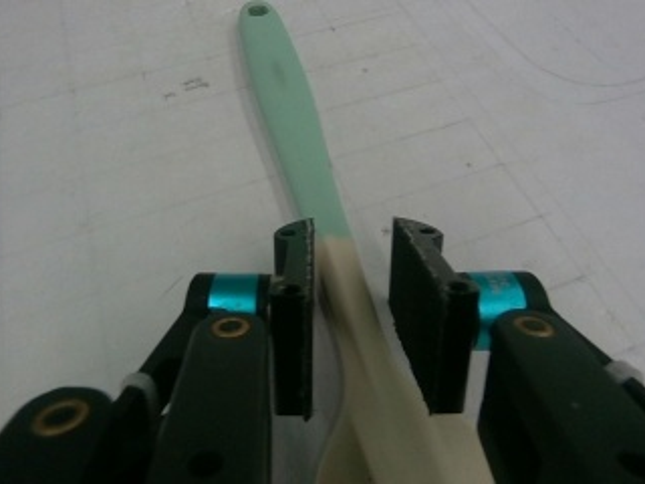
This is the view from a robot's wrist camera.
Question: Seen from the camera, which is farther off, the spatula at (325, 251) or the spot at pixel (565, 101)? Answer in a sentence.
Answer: Of the pair the spatula at (325, 251) and the spot at pixel (565, 101), the one farther out is the spot at pixel (565, 101).

